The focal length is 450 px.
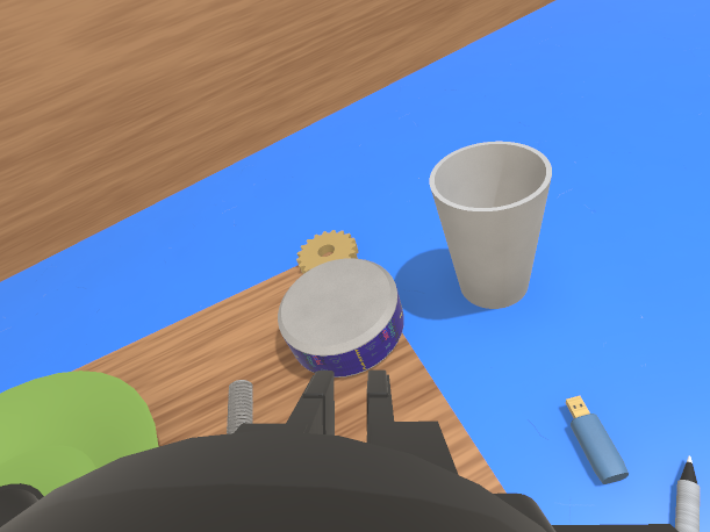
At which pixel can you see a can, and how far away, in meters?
(342, 316), 0.292 meters

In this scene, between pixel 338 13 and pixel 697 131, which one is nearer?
pixel 697 131

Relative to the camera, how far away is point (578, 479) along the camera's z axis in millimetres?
223

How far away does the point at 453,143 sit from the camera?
469 mm

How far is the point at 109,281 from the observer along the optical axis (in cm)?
44.5

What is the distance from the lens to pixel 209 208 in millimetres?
496

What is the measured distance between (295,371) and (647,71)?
489 mm

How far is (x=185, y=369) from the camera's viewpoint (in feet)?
1.12

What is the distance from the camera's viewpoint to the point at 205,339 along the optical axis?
358mm

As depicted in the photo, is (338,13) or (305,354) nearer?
(305,354)

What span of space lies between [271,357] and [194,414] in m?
0.06

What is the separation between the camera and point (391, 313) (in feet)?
0.94

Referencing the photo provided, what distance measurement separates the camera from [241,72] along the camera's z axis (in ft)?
1.90

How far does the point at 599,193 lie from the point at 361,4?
0.43 m

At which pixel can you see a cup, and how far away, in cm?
(497, 232), 24.8 cm

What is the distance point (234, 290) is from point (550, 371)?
0.848 feet

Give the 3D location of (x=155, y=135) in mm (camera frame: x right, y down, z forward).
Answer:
(-248, -161, 566)

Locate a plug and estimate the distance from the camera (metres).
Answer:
(596, 443), 0.221 metres

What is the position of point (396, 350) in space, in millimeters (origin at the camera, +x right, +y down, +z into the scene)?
(29, 58, 305)

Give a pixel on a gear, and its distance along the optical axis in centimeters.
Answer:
(324, 245), 39.0 centimeters
